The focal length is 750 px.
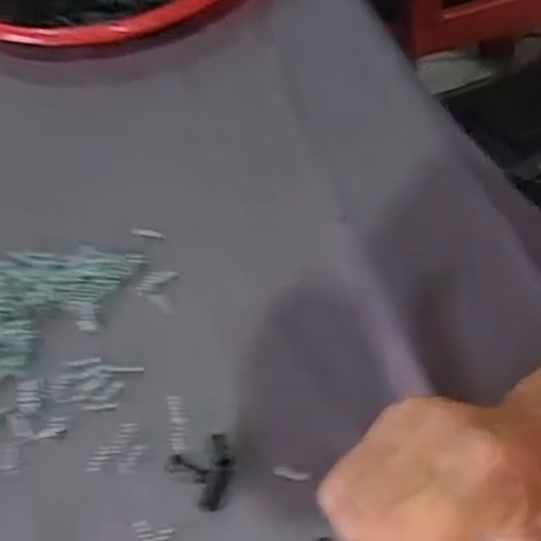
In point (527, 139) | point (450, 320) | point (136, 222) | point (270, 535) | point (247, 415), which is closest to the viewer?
point (270, 535)

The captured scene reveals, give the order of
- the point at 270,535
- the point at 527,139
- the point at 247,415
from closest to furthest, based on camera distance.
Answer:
the point at 270,535 → the point at 247,415 → the point at 527,139

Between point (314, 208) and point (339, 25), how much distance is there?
0.125 m

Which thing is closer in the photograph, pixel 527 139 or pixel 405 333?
pixel 405 333

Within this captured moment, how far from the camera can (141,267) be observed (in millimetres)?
398

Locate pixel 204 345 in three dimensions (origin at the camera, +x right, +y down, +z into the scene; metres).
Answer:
(-0.031, 0.036, 0.366)

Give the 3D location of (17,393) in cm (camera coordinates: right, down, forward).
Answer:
(-11.6, 5.8, 36.1)

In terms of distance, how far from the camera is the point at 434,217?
0.423m

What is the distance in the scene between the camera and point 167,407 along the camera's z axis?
34.2cm

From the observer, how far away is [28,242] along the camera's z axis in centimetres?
55.6

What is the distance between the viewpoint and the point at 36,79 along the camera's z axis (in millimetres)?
512

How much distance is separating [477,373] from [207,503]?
0.469ft

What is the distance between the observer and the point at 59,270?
40.3cm

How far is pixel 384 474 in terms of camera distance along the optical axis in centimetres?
24.1

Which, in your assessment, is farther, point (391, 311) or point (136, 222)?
point (136, 222)

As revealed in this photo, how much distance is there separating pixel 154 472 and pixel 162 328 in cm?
7.7

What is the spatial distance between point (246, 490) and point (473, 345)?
13.5cm

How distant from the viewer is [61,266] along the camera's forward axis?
0.405 m

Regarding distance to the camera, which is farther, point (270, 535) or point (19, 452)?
point (19, 452)

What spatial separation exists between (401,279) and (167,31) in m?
0.233

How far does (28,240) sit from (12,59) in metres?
0.118

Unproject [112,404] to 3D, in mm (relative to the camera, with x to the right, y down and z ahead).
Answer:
(-72, 62, 352)

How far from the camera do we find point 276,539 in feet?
0.991
